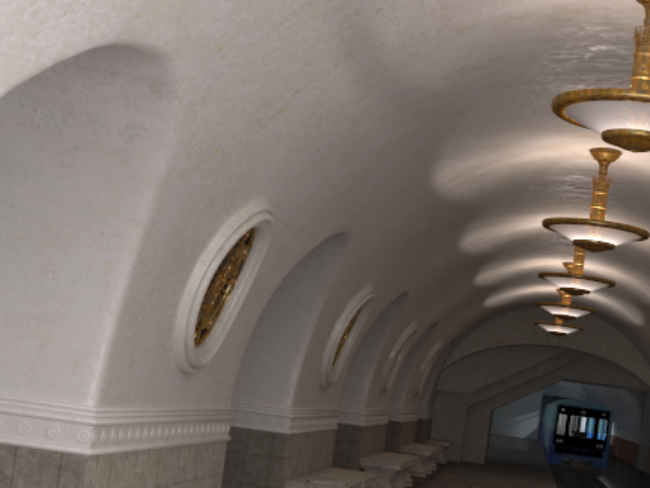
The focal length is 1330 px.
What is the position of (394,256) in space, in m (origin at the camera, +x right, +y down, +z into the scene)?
(0.78, 0.14, 14.74)

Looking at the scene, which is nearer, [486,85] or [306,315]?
[486,85]

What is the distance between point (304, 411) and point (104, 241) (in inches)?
272

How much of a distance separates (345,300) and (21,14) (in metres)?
9.42

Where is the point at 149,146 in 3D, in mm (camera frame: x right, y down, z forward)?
(-866, -479, 6820)

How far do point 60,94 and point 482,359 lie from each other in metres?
26.3

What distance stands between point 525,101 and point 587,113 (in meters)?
3.01

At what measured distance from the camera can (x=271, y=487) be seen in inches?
516

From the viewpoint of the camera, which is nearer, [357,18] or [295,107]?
[357,18]

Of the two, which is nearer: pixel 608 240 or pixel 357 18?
pixel 357 18

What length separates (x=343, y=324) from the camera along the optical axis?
46.9 ft

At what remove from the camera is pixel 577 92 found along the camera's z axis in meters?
7.24

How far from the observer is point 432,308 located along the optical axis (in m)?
21.3

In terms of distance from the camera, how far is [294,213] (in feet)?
32.2

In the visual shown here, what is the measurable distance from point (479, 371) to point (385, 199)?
68.4 feet

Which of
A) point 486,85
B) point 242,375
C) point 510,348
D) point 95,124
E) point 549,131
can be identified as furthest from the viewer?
point 510,348

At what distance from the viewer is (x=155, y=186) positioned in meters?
7.01

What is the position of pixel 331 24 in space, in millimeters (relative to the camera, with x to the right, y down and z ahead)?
(43, -1143, 7108)

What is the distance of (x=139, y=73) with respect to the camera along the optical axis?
6302 mm

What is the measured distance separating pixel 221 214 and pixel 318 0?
200cm

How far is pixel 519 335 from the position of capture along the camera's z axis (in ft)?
103

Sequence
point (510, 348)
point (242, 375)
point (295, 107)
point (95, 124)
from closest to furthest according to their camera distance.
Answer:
1. point (95, 124)
2. point (295, 107)
3. point (242, 375)
4. point (510, 348)

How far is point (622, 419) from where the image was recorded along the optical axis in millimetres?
44300
